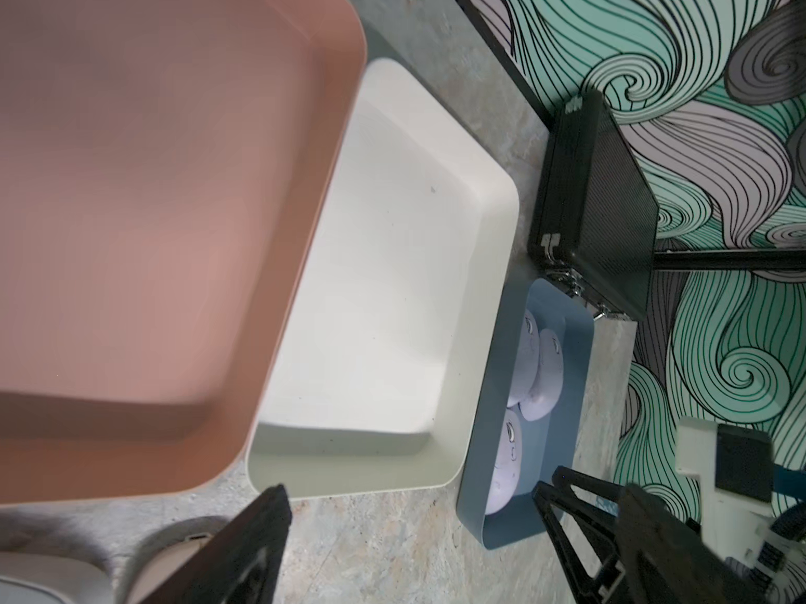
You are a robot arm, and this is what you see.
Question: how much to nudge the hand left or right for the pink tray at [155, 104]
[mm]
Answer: 152 millimetres left

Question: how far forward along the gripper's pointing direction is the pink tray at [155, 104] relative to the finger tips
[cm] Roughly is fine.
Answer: approximately 14 centimetres

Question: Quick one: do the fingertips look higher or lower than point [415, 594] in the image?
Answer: higher

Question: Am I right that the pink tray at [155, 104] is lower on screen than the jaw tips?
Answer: no

